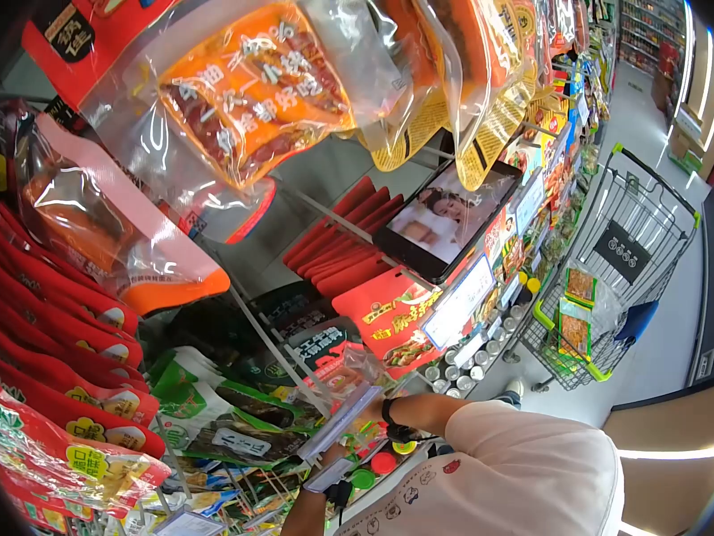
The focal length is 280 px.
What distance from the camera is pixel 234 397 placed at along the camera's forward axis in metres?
0.304

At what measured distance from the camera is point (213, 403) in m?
0.240

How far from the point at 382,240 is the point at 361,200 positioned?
0.115 m

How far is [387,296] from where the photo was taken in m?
0.290

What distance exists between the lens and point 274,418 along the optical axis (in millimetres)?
358

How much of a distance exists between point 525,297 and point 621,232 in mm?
547

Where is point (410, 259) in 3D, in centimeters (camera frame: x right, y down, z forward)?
(4.3, -0.7, 22.0)

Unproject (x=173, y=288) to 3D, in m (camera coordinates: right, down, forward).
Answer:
(-0.082, 0.009, 0.103)

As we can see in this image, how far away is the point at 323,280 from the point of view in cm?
29.5

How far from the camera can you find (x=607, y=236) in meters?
0.739

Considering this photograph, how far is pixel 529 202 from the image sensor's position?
24.0cm

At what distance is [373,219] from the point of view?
0.311 m

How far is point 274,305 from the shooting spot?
31.8cm

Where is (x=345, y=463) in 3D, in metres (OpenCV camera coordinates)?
(-0.018, 0.290, 0.333)
